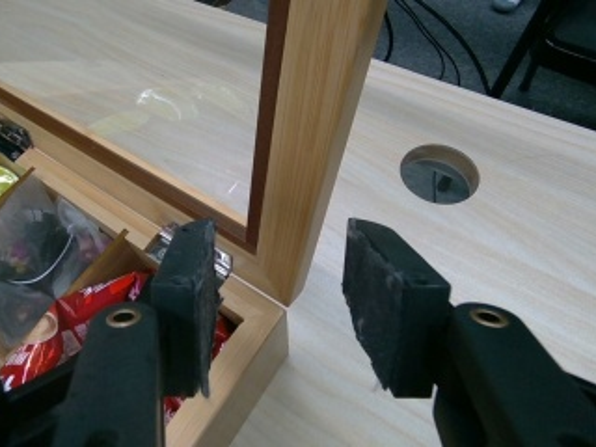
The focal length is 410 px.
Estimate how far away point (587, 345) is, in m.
0.207
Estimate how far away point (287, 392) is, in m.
0.211
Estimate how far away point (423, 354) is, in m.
0.072
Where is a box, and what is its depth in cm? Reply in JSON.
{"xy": [135, 196], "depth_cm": 18.3}
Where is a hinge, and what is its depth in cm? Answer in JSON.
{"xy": [8, 138], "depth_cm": 22.6}
